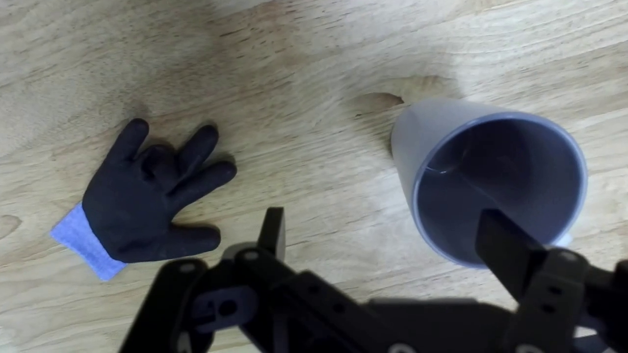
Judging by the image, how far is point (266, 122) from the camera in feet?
0.99

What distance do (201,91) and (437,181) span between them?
0.21 meters

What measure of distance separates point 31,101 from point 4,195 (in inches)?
3.94

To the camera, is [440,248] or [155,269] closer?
[440,248]

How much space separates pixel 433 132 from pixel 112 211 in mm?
279

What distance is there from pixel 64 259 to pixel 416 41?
385mm

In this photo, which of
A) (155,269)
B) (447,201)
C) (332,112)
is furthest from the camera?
(155,269)

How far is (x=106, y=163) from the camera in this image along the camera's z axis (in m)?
0.30

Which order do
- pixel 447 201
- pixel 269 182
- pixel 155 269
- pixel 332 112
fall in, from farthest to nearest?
pixel 155 269 > pixel 269 182 > pixel 332 112 > pixel 447 201

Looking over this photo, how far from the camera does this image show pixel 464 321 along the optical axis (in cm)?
8.9

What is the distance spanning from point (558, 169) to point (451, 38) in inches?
5.34

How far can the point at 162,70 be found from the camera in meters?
0.29

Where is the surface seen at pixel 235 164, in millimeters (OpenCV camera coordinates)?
(-70, -12, 316)

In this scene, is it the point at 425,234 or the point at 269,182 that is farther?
the point at 269,182

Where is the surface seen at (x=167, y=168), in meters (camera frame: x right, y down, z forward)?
(-0.123, -0.008, 0.299)

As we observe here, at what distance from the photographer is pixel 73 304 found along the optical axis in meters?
0.38

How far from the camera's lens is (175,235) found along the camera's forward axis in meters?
0.33

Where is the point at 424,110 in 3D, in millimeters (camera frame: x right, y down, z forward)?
(74, -46, 246)

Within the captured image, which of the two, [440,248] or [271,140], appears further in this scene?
[271,140]

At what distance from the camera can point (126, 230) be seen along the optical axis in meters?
0.33

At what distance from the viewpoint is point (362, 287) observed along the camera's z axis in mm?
352

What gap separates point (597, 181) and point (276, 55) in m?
0.29

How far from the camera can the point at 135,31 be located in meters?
0.28
